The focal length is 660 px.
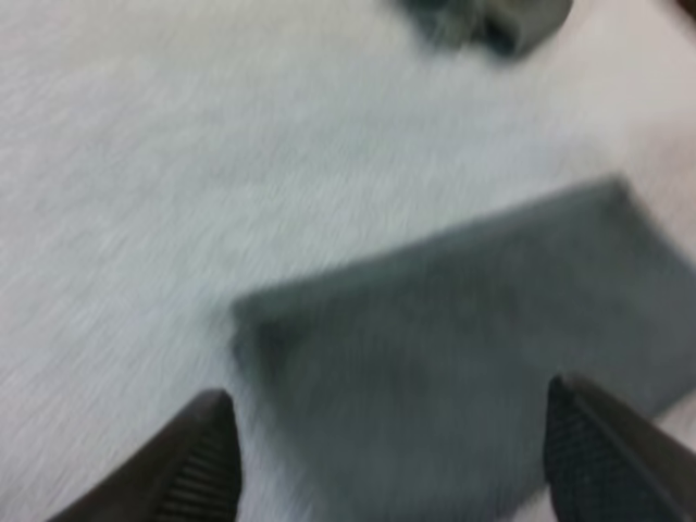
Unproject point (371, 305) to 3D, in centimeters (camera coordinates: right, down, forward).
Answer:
(0.5, 1.8, 36.2)

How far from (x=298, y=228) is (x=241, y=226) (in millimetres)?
32

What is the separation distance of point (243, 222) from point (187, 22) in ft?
0.544

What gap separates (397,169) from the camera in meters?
0.428

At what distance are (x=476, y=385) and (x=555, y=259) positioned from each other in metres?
0.118

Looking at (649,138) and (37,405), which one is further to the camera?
(649,138)

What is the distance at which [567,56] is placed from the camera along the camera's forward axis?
571mm

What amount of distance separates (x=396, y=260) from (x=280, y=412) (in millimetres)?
119

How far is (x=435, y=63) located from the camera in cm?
50.5

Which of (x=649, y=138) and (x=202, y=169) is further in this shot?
(x=649, y=138)

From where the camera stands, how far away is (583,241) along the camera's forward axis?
0.442 meters

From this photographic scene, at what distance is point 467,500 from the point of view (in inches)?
12.43

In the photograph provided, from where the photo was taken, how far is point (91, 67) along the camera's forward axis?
0.395m

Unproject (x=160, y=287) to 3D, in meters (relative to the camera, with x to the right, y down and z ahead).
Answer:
(-0.100, 0.008, 0.331)

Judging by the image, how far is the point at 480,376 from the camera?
357 mm

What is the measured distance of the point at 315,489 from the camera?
0.976ft

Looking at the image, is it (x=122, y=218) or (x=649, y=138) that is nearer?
(x=122, y=218)
